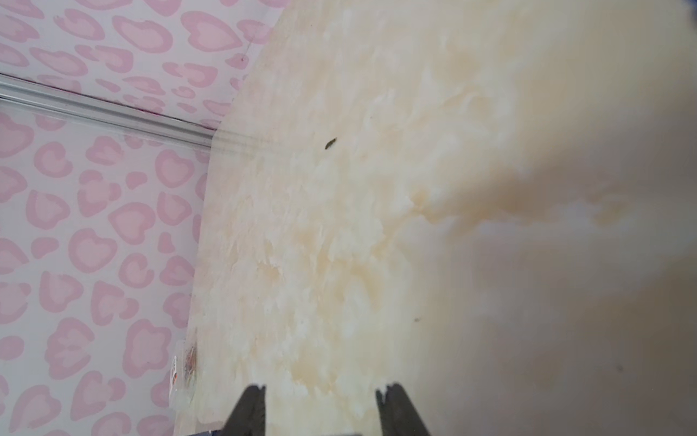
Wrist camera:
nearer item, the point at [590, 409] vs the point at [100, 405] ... The point at [590, 409]
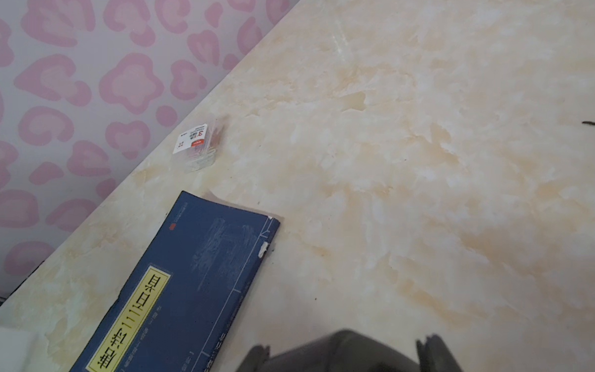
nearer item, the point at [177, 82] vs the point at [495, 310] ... The point at [495, 310]
